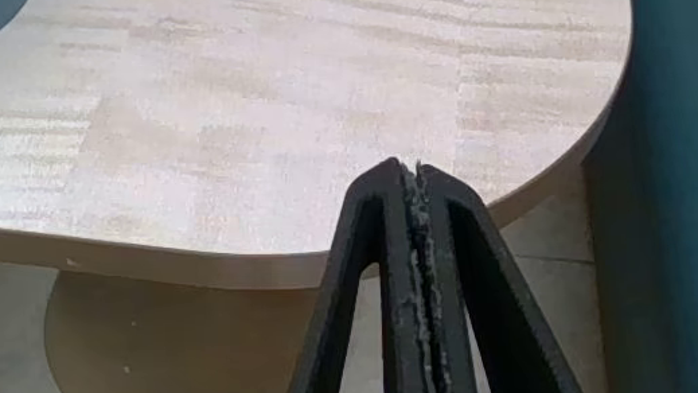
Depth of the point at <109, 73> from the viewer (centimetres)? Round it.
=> 33 cm or so.
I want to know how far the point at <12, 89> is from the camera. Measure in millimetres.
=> The depth is 321 mm.
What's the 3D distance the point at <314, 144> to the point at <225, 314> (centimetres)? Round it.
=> Best guess: 80 cm.
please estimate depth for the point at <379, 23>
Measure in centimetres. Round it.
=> Somewhere near 35 cm.
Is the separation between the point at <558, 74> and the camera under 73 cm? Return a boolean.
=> True
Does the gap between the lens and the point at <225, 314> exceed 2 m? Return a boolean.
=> False
